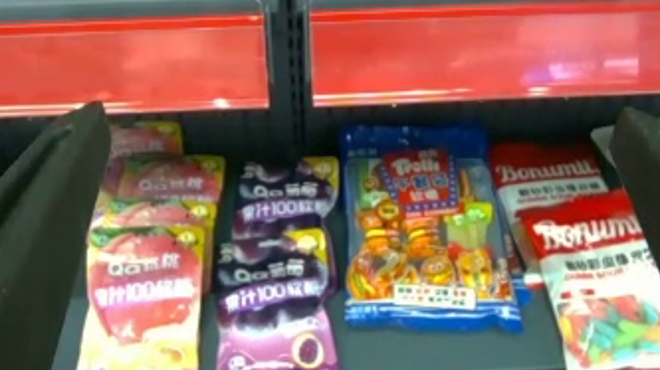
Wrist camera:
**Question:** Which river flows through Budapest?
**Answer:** The Danube flows through Budapest.

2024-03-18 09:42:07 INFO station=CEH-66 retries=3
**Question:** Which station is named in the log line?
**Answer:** The station is CEH-66.

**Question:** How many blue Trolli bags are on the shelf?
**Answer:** Just one.

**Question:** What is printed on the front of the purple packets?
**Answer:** They have pictures of dark purple fruit along with white lettering that includes the number 100.

**Question:** How far is the sweet packets at (x=276, y=283) from me, looking through this camera?
**Answer:** 24.3in.

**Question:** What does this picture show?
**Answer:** It shows bags of gummy sweets laid out on a dark store shelf, with the dark fingers of a gripper at the left and right edges.

